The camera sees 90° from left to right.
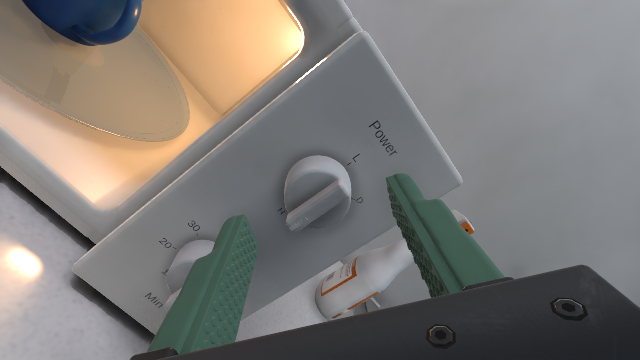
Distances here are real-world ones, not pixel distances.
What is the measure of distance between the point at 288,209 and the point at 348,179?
0.039 m

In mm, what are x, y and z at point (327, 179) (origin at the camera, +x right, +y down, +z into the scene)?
(4, 0, 175)

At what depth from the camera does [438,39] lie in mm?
560

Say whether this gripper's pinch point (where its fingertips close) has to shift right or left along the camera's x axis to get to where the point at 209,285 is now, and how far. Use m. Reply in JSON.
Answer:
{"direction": "left", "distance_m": 0.036}

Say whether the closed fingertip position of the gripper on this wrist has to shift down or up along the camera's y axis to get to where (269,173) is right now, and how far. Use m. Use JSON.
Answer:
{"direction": "up", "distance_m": 0.020}

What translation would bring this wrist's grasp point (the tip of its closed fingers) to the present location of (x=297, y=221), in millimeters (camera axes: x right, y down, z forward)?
(-12, 6, 21)

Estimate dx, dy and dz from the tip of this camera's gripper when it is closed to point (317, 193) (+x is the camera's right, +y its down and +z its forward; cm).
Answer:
(-0.1, -0.8, 2.4)

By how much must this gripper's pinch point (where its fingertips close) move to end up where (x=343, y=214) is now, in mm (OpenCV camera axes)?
(14, 4, 32)

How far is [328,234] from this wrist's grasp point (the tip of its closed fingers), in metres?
0.066

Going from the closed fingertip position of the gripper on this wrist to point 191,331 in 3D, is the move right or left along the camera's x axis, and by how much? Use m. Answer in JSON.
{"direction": "left", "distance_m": 0.036}

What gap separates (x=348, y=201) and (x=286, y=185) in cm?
3.6

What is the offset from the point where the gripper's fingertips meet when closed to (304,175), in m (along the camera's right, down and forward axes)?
(-0.008, -0.018, 0.023)

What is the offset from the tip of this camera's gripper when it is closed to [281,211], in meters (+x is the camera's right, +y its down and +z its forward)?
(-0.025, 0.005, 0.056)

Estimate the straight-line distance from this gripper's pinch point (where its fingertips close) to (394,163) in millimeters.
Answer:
67

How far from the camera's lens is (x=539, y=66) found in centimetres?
57.5

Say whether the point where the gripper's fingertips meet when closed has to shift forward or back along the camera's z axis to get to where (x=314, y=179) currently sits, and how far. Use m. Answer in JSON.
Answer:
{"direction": "forward", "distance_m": 0.023}

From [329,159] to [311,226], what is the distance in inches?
1.58

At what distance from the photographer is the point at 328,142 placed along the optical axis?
19.0cm

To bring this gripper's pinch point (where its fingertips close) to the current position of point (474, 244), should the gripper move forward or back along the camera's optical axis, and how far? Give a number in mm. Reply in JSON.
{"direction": "back", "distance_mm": 62}

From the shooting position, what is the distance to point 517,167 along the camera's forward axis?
0.649 metres
